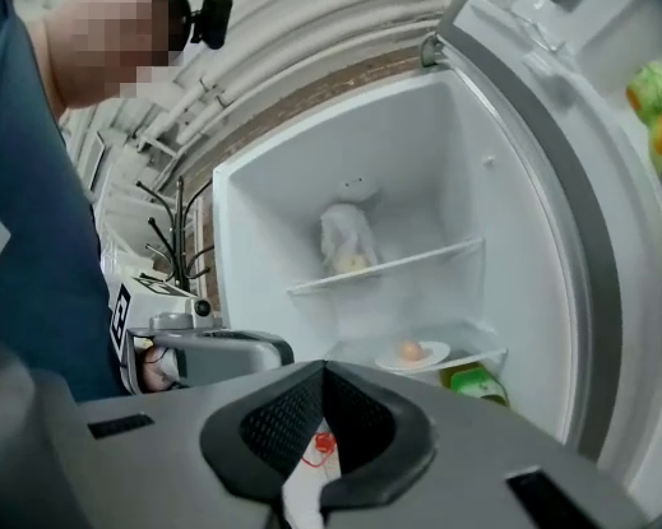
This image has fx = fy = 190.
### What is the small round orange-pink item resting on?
It is resting on a white plate.

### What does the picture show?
A gripper faces an open, mostly empty fridge with a few items inside, while a person in a dark blue top stands to the left.

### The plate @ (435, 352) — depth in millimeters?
About 334 mm.

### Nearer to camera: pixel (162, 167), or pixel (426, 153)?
Pixel (426, 153) is closer.

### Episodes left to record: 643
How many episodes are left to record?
643 episodes

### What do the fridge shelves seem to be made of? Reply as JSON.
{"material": "glass or clear plastic"}

